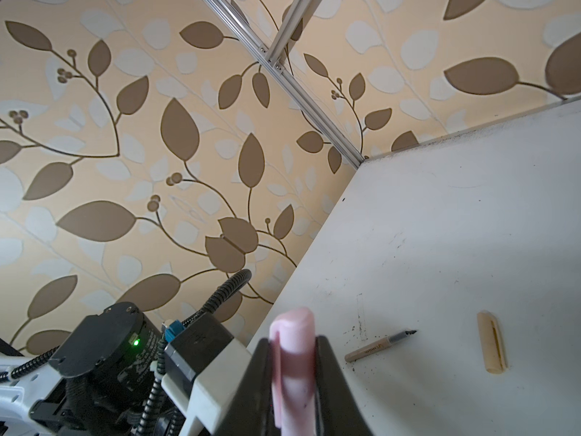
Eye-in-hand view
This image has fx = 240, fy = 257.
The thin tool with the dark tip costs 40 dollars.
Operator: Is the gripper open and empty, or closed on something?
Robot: The gripper is closed on a pink object.
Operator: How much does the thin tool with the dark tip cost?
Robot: 40 dollars
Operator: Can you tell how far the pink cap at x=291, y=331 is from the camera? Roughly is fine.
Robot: around 0.09 m
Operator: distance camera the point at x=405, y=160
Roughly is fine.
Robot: around 0.61 m
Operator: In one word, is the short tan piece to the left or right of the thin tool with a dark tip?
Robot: Right
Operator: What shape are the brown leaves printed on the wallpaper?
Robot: Pointed ovals
